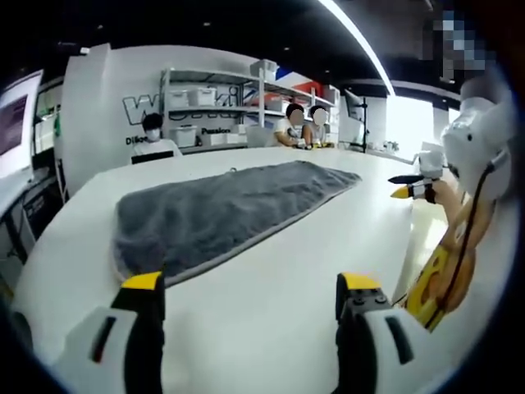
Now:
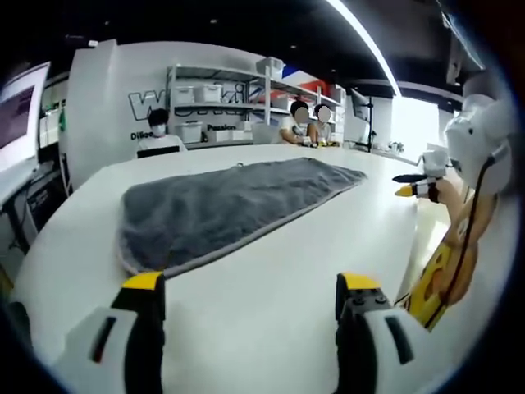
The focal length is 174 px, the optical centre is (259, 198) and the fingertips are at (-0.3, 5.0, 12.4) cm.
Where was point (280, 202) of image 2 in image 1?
[272, 209]
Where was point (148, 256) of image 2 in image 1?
[142, 266]
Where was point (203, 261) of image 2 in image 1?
[196, 271]
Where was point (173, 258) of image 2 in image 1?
[166, 270]
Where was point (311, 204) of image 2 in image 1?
[304, 210]
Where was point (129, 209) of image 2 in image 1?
[122, 219]
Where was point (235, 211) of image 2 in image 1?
[228, 219]
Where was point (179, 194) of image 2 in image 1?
[173, 202]
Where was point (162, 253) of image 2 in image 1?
[156, 265]
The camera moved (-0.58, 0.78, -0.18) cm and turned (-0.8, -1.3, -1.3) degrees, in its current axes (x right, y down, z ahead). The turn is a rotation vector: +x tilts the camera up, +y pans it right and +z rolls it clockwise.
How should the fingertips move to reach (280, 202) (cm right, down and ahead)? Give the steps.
Same point in image 1: (272, 209)
Lens distortion: small
Corrected for the turn = (272, 209) rotated by (0.8, 1.3, 1.3) degrees = (276, 207)
Parallax in y = 207 - 202 = 5 px, too small to triangulate
Depth by eye: about 31.0 cm
Right of the camera = (x - centre x) * depth / focal length = (280 - 259) * 31.0 / 174 = 3.7 cm
Down from the camera = (y - centre y) * depth / focal length = (202 - 198) * 31.0 / 174 = 0.7 cm
From the fingertips = (right, down, depth) - fingertips = (3.7, 0.7, 31.0) - (-0.3, 5.0, 12.4) = (4.0, -4.3, 18.6) cm
Between the fingers? no
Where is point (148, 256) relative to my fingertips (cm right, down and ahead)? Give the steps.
Same point in image 1: (142, 266)
Lens distortion: too large to triangulate
Depth by eye: about 15.7 cm
Right of the camera: about -12.4 cm
Down from the camera: about 6.5 cm
From the fingertips = (right, down, depth) - fingertips = (-12.4, 6.5, 15.7) - (-0.3, 5.0, 12.4) = (-12.1, 1.5, 3.3) cm
Between the fingers? no
